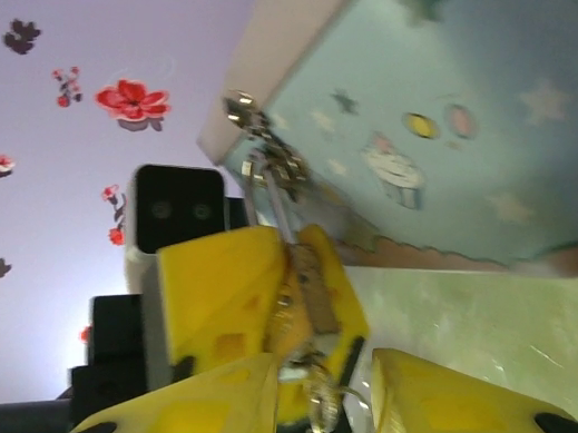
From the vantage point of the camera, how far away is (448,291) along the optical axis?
0.24 metres

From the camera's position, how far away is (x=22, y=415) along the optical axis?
198 mm

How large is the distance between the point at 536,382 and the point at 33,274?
764mm

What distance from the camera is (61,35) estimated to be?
2.379ft

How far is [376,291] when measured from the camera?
33.0 centimetres

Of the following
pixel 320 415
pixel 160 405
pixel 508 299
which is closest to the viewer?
pixel 160 405

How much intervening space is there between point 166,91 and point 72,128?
16.5 centimetres

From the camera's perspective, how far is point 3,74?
27.91 inches

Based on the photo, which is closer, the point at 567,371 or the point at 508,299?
the point at 567,371

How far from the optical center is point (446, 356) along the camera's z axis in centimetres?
24.4

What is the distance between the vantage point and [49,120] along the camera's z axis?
2.391 ft

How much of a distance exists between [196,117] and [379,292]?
1.862 feet

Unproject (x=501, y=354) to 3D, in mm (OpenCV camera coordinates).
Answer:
(102, 66, 203)

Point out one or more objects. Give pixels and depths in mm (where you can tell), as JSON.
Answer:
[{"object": "padlock", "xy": [315, 306], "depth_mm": 104}, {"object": "tin", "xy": [479, 135]}, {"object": "key", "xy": [310, 375], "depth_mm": 123}]

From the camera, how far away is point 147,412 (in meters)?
0.07

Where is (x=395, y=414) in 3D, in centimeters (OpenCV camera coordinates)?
(1.6, 3.0, 6.6)

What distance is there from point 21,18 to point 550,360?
84.9 centimetres

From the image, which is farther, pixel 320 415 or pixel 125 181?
pixel 125 181
